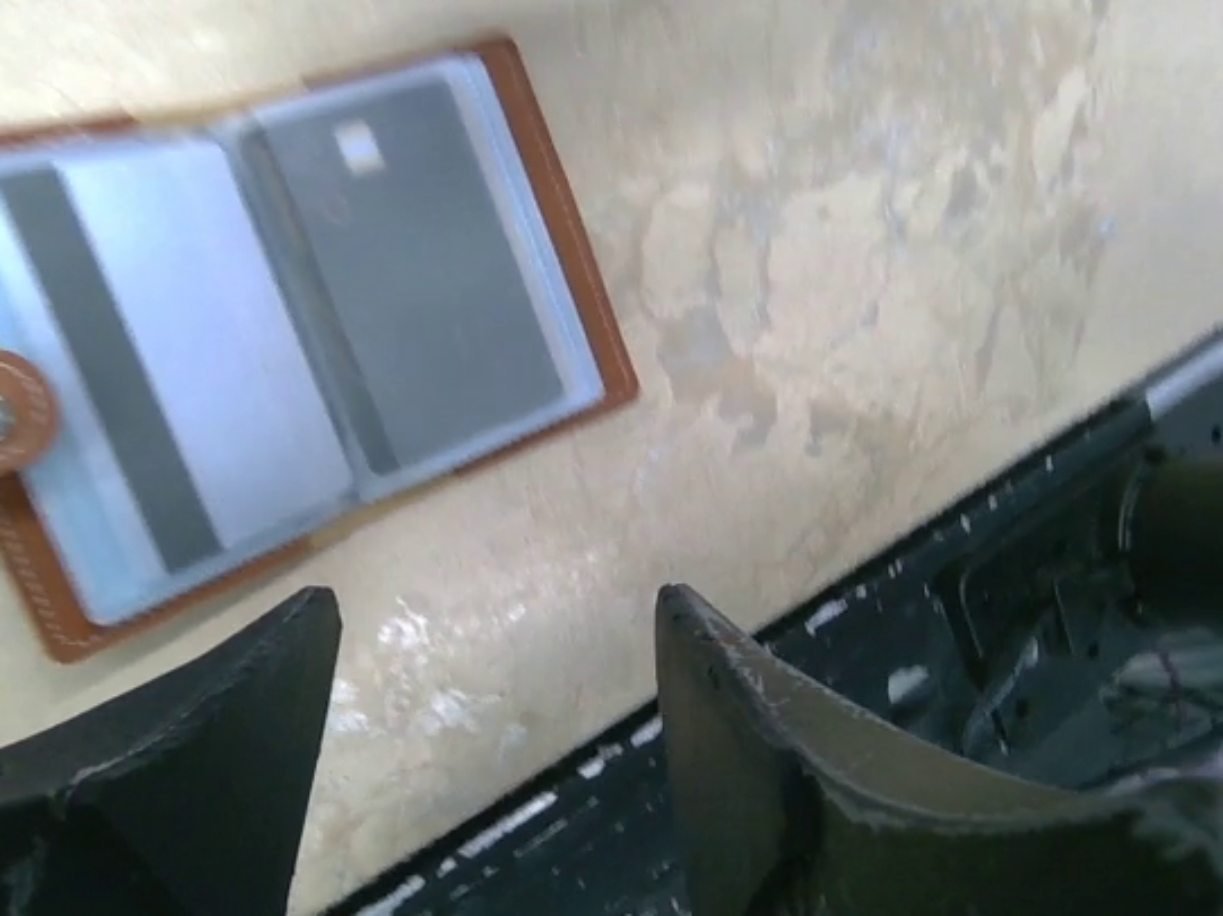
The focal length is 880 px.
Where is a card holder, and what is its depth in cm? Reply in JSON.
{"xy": [283, 313], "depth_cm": 20.3}
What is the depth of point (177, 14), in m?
0.203
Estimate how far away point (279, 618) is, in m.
0.123
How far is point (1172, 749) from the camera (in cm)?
33.5
